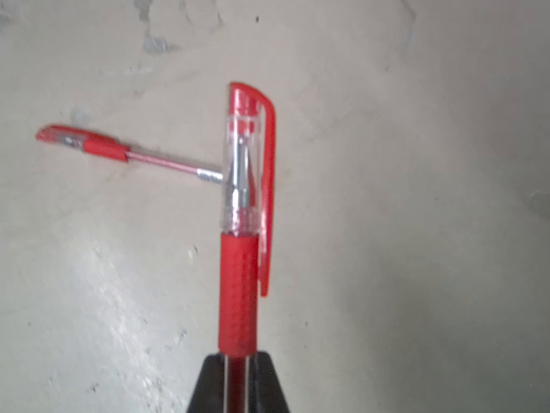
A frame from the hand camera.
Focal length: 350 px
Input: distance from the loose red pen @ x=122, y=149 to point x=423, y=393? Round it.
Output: 8 inches
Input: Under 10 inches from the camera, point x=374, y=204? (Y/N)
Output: Y
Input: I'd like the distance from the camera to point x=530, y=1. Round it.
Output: 8 inches
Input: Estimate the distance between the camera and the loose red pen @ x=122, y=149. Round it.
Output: 8 inches
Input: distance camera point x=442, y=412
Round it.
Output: 7 inches
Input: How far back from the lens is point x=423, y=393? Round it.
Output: 7 inches
